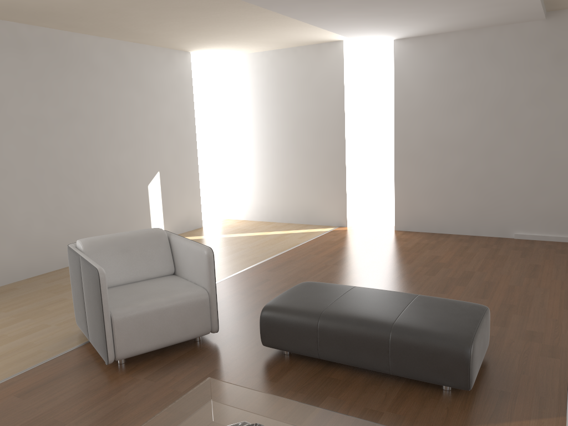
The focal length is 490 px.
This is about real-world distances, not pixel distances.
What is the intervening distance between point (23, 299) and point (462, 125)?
5208 mm

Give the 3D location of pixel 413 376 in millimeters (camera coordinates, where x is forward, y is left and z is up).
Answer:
(2645, -697, -878)

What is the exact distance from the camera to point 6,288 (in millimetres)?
4841

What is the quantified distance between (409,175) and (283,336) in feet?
13.4

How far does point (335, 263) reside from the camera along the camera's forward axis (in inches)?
206

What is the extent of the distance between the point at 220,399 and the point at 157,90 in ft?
17.5

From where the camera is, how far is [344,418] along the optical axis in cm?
192

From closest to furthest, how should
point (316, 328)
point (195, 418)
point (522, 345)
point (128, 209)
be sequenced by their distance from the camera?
1. point (195, 418)
2. point (316, 328)
3. point (522, 345)
4. point (128, 209)

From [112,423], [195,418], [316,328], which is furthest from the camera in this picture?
[316,328]

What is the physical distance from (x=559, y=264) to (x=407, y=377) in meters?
3.00

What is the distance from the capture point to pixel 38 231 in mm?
5233

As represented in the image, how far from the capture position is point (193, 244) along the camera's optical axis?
346 cm

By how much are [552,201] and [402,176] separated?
1795mm

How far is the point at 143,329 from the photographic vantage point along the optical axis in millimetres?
3073

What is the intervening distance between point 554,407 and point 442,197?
4.14 meters

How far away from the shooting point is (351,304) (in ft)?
9.90

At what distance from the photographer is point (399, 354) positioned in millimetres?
2653

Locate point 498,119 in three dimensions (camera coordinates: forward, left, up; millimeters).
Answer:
(5879, -2569, 1117)

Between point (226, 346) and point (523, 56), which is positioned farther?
point (523, 56)

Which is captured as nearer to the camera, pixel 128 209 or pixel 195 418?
pixel 195 418

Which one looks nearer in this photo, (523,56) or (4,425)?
(4,425)

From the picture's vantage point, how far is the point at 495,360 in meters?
2.96

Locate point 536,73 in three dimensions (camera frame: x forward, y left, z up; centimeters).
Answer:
(561, -287, 159)
